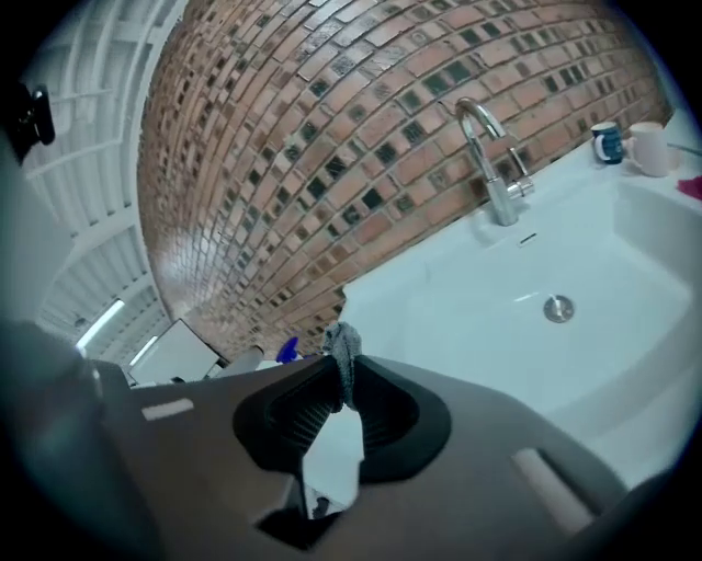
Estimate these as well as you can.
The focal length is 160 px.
What depth does the camera see the spot at pixel x=342, y=332 at (m)? Number only.
Answer:
0.107
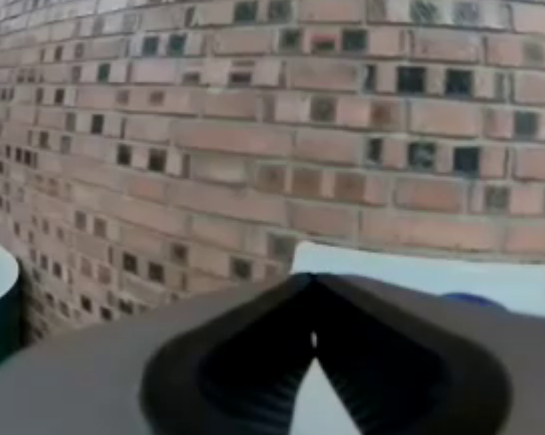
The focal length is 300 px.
What depth does the camera see the spot at pixel x=45, y=83 at (m)? Number only.
Answer:
0.670
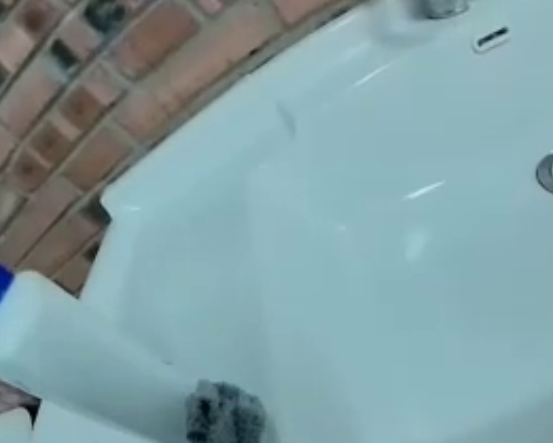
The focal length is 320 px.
What depth does the camera see the small grey cloth @ x=227, y=414 at (m)? Number only.
Answer:
0.092
